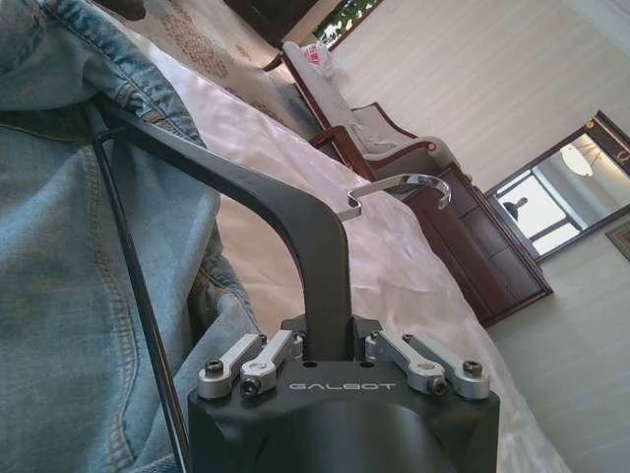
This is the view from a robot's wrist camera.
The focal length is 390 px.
What's the distance from my viewpoint to the spot at pixel [354, 134]?
[1] 1.38 metres
[2] 2.10 metres
[3] 3.21 metres
[4] 0.91 metres
[3]
What is the Euclidean distance between the spot at pixel [178, 23] and the spot at pixel [273, 79]?
[1] 2.39 metres
[2] 0.70 metres
[3] 1.29 metres
[3]
Judging from the image, how far is the spot at pixel [67, 68] from the spot at pixel [354, 134]?
[1] 2.04 metres
[2] 1.39 metres
[3] 0.95 metres
[4] 3.00 metres
[4]
How far does the spot at pixel [282, 17] lie from the point of view of this shot?
[1] 19.83 metres
[2] 41.28 metres
[3] 4.58 metres
[4] 9.52 metres
[3]
what depth is the spot at pixel [545, 15] at
[1] 3.18 metres
[2] 0.97 metres
[3] 1.76 metres
[1]
Relative to the camera, is the spot at pixel [67, 68] farther off than the spot at pixel [425, 48]?
[1] No
[2] Yes
[1]
I'd like the distance from the camera to the spot at pixel [273, 79].
[1] 8.15 metres
[2] 17.09 metres
[3] 3.89 metres
[4] 1.85 metres
[3]
What is the distance between the camera and the spot at pixel [178, 23]?
[1] 2.73 metres
[2] 1.30 metres
[3] 5.74 metres
[1]
